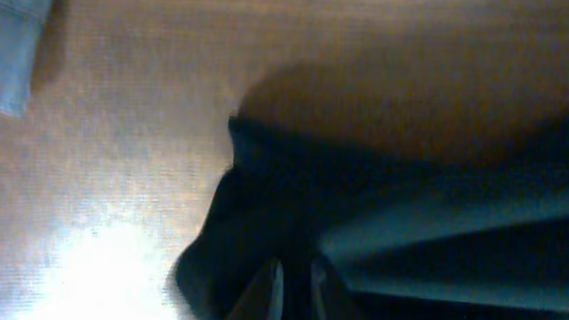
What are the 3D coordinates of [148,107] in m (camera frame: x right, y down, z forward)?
(-0.061, -0.024, 0.161)

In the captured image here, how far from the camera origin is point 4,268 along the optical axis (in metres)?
0.190

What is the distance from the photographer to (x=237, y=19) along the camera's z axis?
14.8 centimetres

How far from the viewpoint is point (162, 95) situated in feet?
0.521

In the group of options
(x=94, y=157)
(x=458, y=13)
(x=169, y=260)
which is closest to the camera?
(x=458, y=13)

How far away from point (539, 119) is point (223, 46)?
15.5 cm

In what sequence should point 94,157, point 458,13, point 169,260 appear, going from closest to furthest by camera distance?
point 458,13 < point 94,157 < point 169,260

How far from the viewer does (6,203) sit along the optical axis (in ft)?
0.581

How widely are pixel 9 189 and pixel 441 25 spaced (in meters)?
0.217

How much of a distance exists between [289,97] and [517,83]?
10.8 cm

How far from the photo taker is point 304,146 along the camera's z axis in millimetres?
166

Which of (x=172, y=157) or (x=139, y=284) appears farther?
(x=139, y=284)

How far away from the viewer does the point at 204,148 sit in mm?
168

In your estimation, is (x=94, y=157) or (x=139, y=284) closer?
(x=94, y=157)

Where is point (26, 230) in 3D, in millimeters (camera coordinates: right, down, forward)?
(-131, 36, 182)

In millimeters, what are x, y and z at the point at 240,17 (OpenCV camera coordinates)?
(-19, -61, 148)

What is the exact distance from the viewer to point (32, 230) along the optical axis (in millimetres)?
182

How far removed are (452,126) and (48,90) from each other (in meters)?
0.187

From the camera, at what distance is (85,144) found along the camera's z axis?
167 millimetres

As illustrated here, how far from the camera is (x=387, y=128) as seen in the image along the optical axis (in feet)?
0.541

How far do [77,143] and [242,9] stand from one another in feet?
0.324

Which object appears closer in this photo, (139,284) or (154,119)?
(154,119)

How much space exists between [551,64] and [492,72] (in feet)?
0.094
